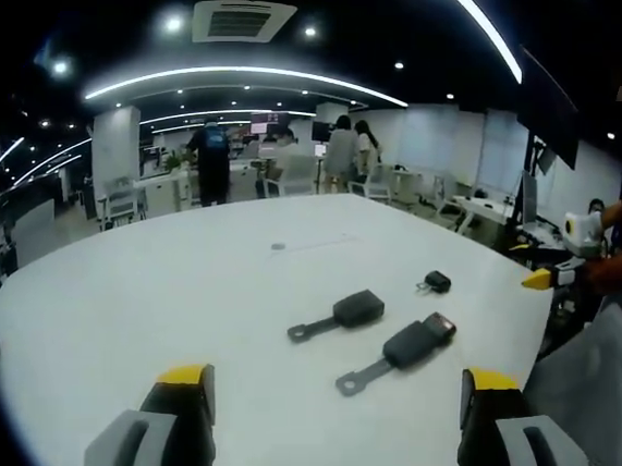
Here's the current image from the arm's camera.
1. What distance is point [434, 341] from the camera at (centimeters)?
Somewhere near 25.8 cm.
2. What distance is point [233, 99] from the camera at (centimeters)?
Somewhere near 521.2 cm.
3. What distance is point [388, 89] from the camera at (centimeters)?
Somewhere near 466.4 cm.
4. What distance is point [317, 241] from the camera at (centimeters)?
Somewhere near 65.2 cm.
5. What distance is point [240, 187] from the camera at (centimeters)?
Somewhere near 342.4 cm.
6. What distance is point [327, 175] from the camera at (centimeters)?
Somewhere near 379.2 cm.
